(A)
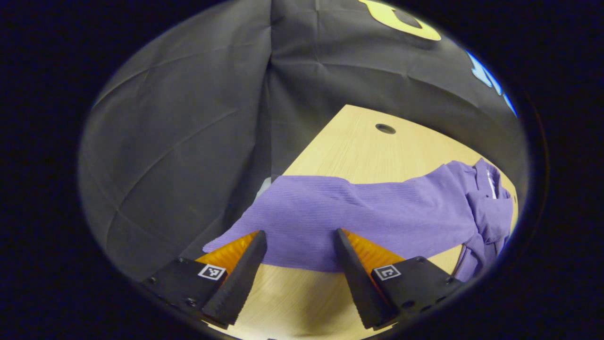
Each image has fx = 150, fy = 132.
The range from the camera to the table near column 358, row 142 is 10 inches.
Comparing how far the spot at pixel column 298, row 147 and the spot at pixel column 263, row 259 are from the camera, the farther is the spot at pixel column 298, row 147.
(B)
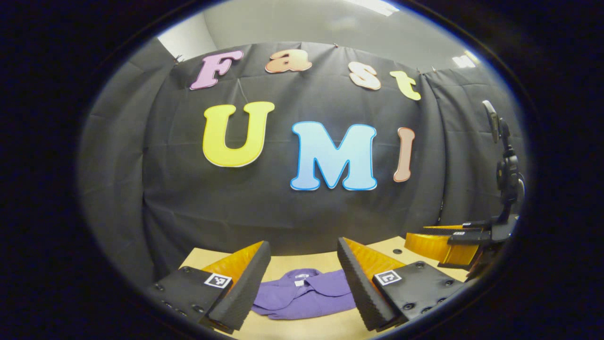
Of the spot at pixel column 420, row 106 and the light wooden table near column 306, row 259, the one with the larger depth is the spot at pixel column 420, row 106.
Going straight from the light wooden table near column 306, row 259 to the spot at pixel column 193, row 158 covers 30 inches.
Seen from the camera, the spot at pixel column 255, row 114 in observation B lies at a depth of 24 inches.
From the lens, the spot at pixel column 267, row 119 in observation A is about 27 inches away.
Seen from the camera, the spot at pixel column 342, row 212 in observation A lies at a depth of 6 inches.
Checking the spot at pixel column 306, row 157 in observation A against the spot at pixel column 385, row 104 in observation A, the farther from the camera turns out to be the spot at pixel column 385, row 104 in observation A.
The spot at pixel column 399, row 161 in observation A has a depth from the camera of 8 inches.
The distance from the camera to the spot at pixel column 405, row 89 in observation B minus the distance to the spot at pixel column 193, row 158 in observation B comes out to 5 inches.
